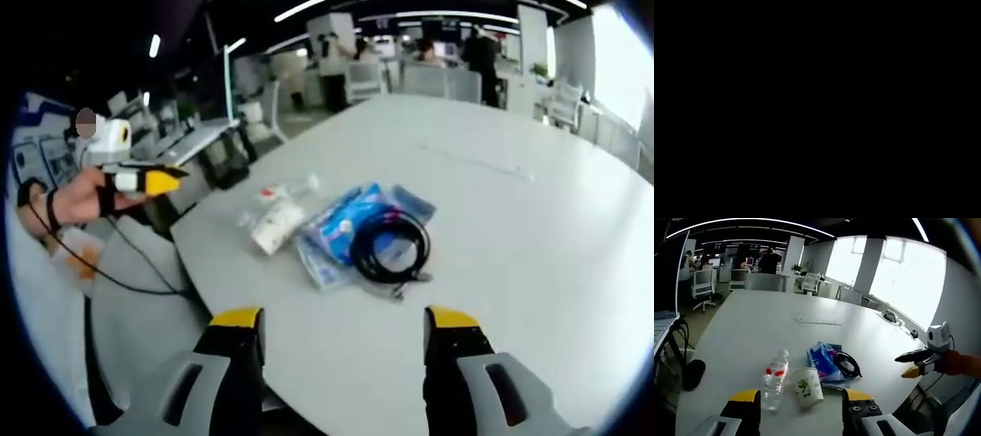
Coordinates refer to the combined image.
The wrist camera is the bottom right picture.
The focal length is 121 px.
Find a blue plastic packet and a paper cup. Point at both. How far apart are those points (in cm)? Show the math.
Blue plastic packet: at (822, 362), depth ~ 35.4 cm
Paper cup: at (808, 387), depth ~ 24.6 cm
Difference in the image plane ~ 5.8 cm
Depth difference = 35.4 - 24.6 = 10.8 cm
Straight-line distance = sqrt(difference in the image plane**2 + depth difference**2) = sqrt(5.8**2 + 10.8**2) = 12.3 cm
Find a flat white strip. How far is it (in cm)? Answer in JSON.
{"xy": [818, 321], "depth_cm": 68.0}
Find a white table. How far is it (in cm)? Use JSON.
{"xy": [758, 322], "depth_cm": 52.9}
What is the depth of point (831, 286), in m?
3.732
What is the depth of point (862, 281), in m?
2.691
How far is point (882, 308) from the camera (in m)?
2.236
